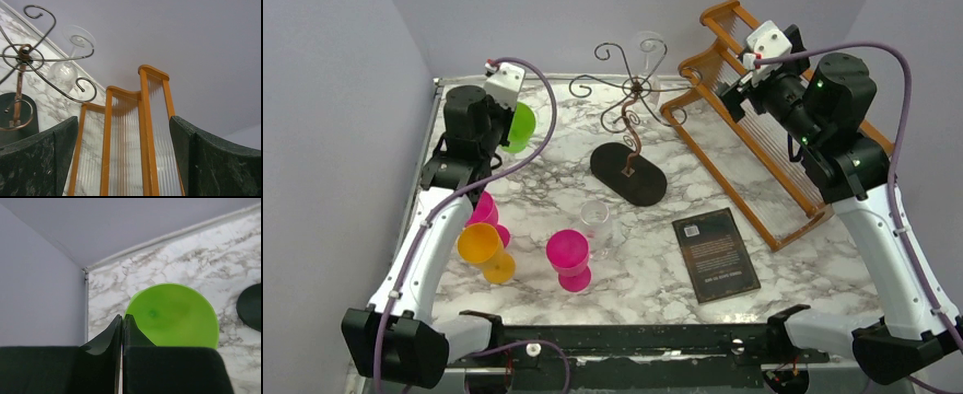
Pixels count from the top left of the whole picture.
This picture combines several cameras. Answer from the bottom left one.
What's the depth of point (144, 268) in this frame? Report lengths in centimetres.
roughly 55.5 cm
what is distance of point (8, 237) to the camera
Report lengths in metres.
roughly 0.410 m
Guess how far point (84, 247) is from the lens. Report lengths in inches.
roughly 23.3 in
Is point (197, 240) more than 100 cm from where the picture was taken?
no
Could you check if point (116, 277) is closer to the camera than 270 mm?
no
